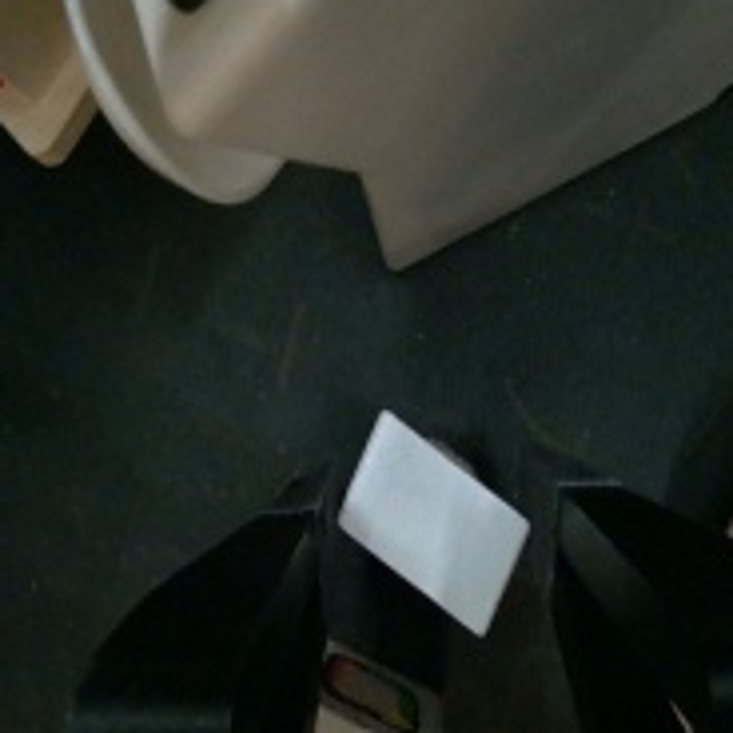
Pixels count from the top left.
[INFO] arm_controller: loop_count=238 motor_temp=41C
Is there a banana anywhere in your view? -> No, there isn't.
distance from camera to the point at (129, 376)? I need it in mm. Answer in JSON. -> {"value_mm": 183}
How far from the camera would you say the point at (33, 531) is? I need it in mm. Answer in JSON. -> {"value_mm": 184}
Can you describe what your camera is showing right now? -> A dim, blurry view of a dark surface with a flat white four-sided piece near two black gripper fingers, and large pale objects along the top.
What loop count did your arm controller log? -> The logged loop count was 238.
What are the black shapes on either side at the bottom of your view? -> Probably your gripper's fingers.
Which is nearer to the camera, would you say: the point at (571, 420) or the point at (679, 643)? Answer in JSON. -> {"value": "point at (679, 643)"}
